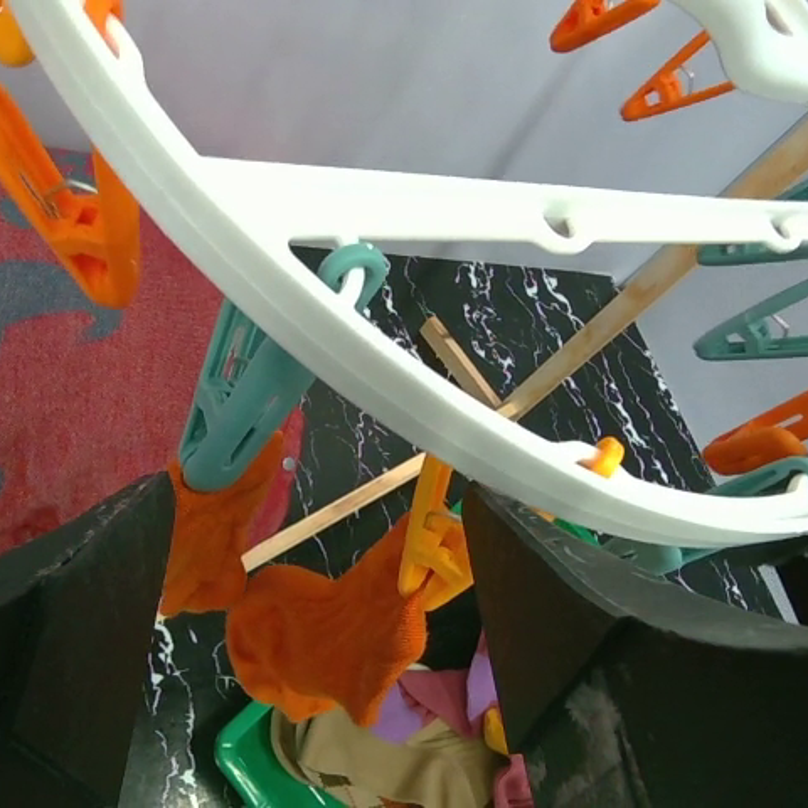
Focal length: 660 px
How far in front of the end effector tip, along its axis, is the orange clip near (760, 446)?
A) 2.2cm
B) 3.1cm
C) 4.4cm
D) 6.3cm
C
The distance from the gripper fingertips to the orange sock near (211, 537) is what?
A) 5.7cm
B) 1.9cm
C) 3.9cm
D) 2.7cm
C
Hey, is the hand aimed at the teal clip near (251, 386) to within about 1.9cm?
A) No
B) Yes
A
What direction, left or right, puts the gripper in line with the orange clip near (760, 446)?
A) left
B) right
B
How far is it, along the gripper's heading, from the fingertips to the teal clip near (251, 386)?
0.8cm
